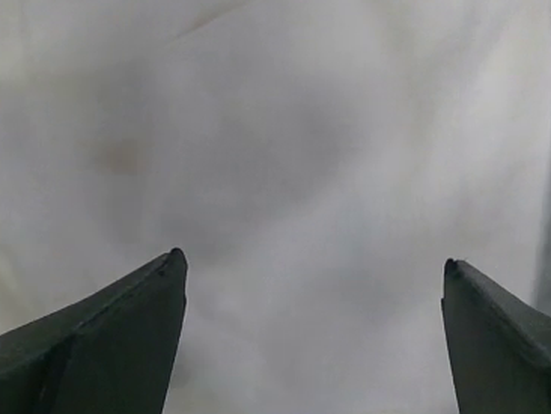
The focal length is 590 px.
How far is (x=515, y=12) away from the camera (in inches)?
9.36

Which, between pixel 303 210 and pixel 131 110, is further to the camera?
pixel 303 210

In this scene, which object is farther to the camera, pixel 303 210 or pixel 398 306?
pixel 398 306

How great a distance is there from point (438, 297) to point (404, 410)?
49mm

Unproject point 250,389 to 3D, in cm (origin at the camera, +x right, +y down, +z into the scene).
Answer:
(-0.8, 6.4, 21.1)

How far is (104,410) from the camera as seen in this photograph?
4.07 inches

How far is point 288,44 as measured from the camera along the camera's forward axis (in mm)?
199

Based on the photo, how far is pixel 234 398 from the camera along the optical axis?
8.22 inches

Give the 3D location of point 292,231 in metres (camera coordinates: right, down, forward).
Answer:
(0.006, 0.008, 0.210)

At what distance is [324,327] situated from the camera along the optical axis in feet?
0.723

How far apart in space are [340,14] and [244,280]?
0.324 ft

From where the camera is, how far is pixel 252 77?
0.640 feet

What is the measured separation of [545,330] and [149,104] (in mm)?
133

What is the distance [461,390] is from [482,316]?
0.090 feet

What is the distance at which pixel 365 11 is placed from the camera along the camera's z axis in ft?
0.685

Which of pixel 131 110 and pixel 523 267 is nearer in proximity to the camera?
pixel 131 110

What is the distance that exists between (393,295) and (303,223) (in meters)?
0.051

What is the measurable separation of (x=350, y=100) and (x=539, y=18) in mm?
103

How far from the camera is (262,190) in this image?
0.664ft

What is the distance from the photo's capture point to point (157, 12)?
180 mm

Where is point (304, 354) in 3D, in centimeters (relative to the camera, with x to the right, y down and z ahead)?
(1.1, 5.4, 21.8)

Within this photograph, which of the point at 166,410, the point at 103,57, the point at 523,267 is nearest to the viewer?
the point at 103,57

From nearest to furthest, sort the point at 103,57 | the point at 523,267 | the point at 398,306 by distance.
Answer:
the point at 103,57, the point at 398,306, the point at 523,267
